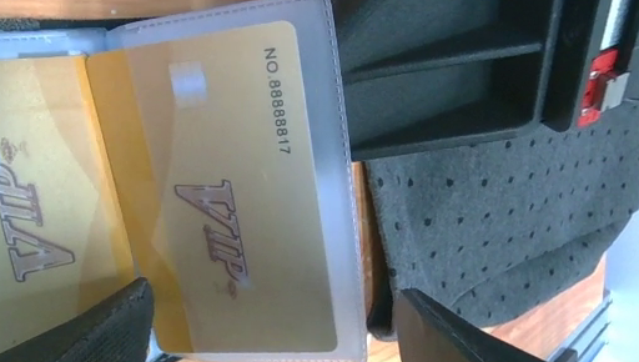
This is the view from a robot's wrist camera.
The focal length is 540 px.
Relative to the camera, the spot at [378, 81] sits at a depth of 0.139 meters.
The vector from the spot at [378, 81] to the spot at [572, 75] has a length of 0.046 meters.
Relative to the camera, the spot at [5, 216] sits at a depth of 0.117 meters.
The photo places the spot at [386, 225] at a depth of 0.244 meters.
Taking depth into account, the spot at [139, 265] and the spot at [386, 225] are 0.129 meters apart.
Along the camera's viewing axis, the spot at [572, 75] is 0.136 meters out.
